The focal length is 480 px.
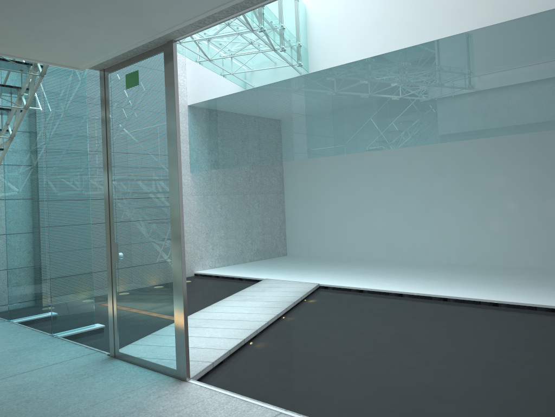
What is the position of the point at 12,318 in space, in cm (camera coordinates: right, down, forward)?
(-253, 121, 459)

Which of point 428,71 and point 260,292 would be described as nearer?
point 428,71

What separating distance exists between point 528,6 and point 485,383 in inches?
135

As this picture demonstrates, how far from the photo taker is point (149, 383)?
285 cm

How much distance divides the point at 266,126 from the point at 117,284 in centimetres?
369

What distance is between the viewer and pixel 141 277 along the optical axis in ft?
10.4

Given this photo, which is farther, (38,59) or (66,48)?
(38,59)

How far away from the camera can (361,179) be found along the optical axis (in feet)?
27.0

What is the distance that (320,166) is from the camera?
8805mm

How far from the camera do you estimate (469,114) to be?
4.78 metres

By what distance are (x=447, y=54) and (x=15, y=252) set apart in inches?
184

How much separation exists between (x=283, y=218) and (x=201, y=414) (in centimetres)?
695

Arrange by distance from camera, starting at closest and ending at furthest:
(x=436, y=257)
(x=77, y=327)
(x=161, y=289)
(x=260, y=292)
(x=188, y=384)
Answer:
(x=188, y=384) → (x=161, y=289) → (x=77, y=327) → (x=260, y=292) → (x=436, y=257)

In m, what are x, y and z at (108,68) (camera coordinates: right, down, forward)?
(-1.20, -0.87, 3.39)

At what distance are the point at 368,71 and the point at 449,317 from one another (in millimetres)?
2837

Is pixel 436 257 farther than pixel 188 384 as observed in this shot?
Yes

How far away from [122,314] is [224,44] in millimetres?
3591

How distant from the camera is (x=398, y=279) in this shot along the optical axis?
603 cm

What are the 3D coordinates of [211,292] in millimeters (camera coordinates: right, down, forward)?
(-834, 1271, 6083)

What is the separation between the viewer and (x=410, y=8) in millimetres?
5177

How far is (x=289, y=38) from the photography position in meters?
5.32

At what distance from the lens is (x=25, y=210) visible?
4372mm

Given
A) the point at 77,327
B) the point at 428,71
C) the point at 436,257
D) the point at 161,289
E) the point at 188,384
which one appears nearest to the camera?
the point at 188,384
